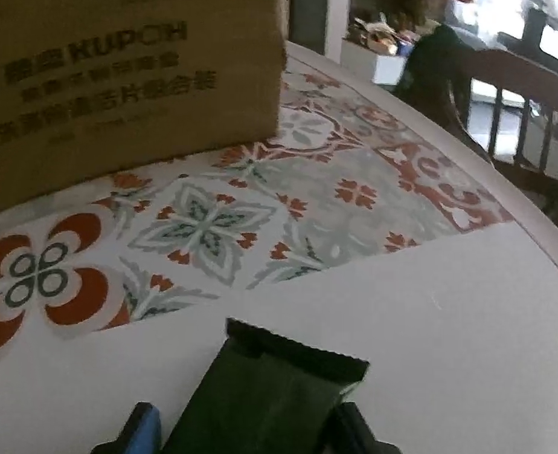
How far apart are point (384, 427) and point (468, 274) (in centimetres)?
9.9

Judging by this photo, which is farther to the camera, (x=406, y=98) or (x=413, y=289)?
(x=406, y=98)

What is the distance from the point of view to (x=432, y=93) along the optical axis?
1.524 feet

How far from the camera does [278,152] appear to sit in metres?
0.249

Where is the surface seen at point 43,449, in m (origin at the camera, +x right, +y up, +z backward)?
(-0.084, -0.075, -0.095)

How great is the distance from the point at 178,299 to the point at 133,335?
0.99 inches

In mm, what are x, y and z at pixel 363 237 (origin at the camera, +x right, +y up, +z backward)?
(44, -4, -189)

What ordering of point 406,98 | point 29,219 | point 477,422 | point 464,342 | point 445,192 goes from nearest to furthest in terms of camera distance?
point 477,422, point 464,342, point 29,219, point 445,192, point 406,98

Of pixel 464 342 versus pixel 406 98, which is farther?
pixel 406 98

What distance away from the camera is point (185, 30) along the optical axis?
0.184 metres

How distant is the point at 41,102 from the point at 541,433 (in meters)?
0.294

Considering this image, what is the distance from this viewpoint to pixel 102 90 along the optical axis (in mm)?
186

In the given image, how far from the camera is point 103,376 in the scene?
0.395 ft

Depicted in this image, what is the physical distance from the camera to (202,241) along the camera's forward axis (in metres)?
0.179

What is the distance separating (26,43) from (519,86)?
0.603 metres

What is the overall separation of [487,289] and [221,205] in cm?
14.7

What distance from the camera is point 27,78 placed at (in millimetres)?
158

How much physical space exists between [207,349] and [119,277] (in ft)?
0.189

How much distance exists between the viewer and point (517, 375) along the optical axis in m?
0.132

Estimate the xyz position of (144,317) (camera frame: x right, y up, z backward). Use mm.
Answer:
(-56, -36, -143)

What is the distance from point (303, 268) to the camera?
16.9 centimetres

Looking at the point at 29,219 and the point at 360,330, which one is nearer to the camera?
the point at 360,330

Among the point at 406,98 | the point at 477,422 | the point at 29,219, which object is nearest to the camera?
the point at 477,422
